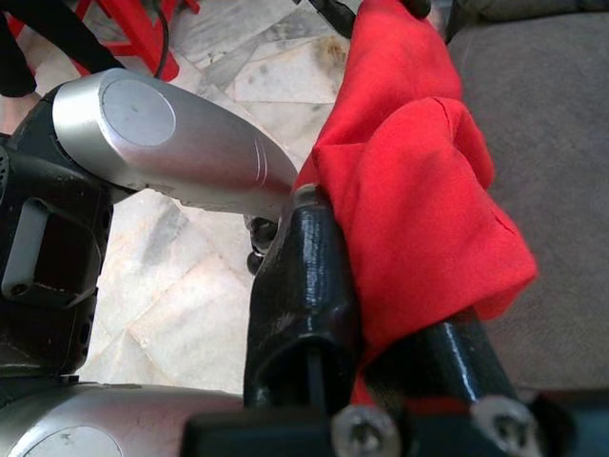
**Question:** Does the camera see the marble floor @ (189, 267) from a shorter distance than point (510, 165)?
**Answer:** no

